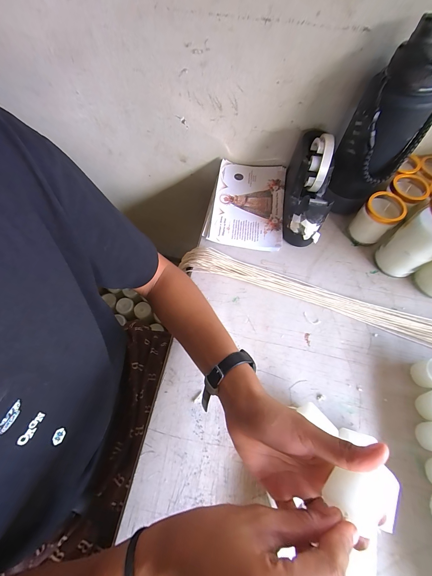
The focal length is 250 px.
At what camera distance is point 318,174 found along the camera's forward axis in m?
0.419

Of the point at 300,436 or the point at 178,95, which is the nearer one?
the point at 300,436

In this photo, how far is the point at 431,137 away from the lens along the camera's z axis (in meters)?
0.468

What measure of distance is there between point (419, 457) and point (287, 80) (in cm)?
60.4

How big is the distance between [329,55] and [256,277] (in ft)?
1.238

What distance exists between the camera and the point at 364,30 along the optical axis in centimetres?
37.6

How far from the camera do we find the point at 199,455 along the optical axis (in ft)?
1.096

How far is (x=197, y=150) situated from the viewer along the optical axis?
0.564 m

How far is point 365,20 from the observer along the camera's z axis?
36.4cm

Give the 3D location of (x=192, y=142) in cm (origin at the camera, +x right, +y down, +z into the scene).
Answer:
(-5.3, -32.5, 54.9)

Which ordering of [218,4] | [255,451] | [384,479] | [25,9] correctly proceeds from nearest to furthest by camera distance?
[384,479] → [255,451] → [218,4] → [25,9]

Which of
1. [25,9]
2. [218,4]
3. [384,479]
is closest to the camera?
[384,479]

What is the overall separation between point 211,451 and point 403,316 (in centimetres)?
36.5

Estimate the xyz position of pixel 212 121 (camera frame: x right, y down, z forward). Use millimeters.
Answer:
(-8, -343, 505)

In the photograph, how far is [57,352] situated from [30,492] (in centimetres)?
13.6

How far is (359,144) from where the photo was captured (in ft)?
1.295

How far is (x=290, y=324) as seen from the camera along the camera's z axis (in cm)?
41.3

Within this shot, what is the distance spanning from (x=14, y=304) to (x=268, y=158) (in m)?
0.548

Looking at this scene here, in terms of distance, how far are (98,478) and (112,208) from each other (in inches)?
15.19

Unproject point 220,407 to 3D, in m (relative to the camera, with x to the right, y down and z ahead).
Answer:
(0.006, 0.169, 0.361)

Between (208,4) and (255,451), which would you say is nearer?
(255,451)

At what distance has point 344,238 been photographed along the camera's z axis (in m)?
0.486

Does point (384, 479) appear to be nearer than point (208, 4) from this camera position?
Yes
